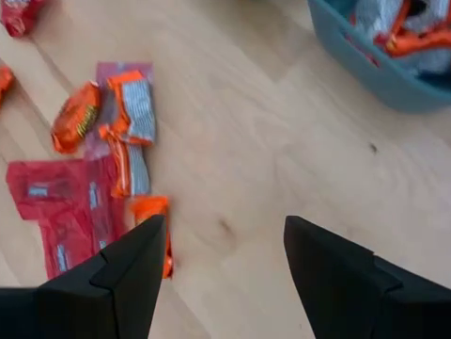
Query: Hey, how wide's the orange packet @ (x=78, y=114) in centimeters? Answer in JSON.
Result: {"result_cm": 3.5}
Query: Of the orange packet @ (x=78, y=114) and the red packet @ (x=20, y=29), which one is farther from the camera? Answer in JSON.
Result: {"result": "red packet"}
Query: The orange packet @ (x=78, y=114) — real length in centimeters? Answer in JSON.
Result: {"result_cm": 7.4}
